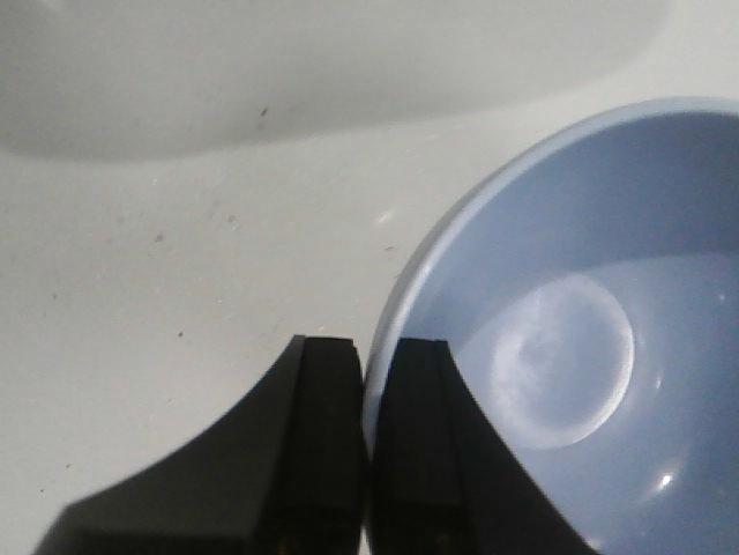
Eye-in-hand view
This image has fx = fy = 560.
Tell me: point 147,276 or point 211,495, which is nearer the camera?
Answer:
point 211,495
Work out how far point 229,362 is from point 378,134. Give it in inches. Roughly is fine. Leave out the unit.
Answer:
4
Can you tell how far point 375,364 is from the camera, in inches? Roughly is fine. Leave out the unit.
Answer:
4
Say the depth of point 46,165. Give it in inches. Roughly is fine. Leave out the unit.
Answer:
8
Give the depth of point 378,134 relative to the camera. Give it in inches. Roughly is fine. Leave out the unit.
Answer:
8
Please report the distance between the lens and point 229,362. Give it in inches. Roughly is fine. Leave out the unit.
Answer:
8
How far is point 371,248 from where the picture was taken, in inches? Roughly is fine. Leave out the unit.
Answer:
8
